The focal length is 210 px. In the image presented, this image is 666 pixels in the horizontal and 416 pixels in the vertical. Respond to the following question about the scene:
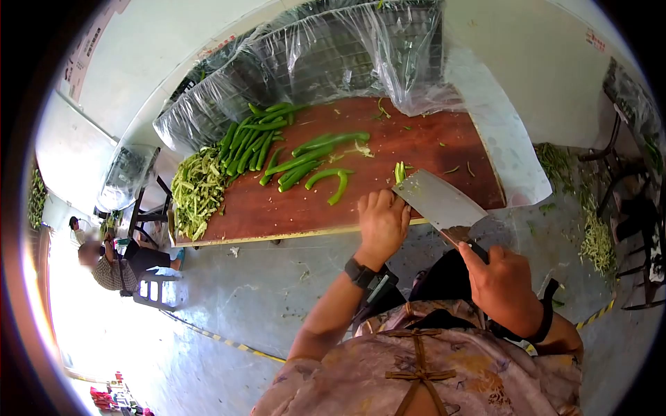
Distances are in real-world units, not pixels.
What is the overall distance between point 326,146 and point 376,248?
0.277m

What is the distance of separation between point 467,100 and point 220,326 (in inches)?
70.78

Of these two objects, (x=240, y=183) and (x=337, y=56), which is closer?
(x=337, y=56)

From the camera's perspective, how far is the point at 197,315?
1.248 m

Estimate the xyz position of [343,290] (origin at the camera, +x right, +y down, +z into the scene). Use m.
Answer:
(-0.015, 0.118, 0.347)

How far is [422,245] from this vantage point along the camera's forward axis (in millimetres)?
1101

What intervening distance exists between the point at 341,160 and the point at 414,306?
366mm

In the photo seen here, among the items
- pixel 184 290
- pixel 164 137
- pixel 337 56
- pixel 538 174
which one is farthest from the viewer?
pixel 184 290

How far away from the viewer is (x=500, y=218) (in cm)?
102.3

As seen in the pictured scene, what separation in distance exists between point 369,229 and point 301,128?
1.200ft

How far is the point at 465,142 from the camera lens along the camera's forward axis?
16.57 inches

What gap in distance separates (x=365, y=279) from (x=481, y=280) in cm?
20.9

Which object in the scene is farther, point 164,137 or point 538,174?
point 164,137

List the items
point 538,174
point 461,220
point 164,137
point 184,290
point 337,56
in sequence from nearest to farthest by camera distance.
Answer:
1. point 461,220
2. point 538,174
3. point 337,56
4. point 164,137
5. point 184,290

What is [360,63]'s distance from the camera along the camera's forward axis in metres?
0.457

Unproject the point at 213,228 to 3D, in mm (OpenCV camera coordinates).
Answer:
(-408, 25, 531)

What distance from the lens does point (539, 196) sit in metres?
0.337

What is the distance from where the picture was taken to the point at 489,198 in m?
0.366

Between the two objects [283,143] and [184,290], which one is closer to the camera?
[283,143]

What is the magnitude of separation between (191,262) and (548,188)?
2169 mm

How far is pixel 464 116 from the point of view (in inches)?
17.39

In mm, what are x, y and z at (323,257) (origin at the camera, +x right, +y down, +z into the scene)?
(-165, 213, 1205)

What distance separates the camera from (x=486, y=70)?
48.1 centimetres
